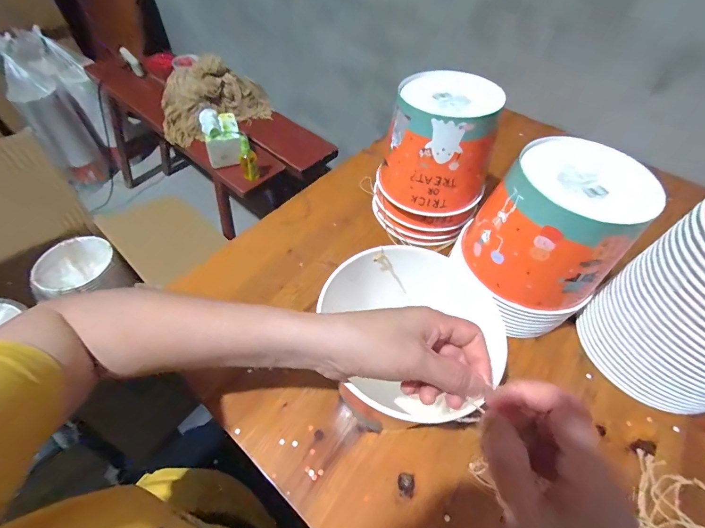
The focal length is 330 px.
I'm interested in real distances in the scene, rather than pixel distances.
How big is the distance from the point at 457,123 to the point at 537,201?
13.2 cm

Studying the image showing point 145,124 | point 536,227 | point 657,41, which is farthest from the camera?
point 145,124

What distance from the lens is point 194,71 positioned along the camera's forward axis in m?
0.935

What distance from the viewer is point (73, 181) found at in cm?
130.4

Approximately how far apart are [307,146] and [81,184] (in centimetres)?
95.6

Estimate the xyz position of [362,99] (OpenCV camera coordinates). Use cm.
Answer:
(3.4, -57.8, 114.7)

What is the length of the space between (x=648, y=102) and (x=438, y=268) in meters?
0.577

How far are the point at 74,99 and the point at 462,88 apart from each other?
149.8cm

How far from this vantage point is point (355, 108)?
116.7cm

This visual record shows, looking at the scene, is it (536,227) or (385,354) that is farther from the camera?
(536,227)

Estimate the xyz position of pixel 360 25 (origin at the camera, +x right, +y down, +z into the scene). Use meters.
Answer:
(0.026, -0.741, 1.012)

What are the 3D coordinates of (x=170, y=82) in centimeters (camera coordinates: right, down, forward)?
(-53.6, -53.5, 94.6)

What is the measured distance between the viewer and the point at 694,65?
0.547 meters

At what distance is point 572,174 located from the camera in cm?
34.5

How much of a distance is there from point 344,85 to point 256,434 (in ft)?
3.693

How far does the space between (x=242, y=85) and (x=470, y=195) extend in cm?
88.9

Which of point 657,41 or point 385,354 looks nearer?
point 385,354

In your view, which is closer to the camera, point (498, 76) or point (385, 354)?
point (385, 354)

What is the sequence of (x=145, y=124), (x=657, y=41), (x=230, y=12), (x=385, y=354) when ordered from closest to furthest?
1. (x=385, y=354)
2. (x=657, y=41)
3. (x=230, y=12)
4. (x=145, y=124)

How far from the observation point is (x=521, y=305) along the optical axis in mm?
387

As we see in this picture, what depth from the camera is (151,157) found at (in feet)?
5.068

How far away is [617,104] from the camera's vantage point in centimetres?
63.9

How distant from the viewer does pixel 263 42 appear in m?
1.095
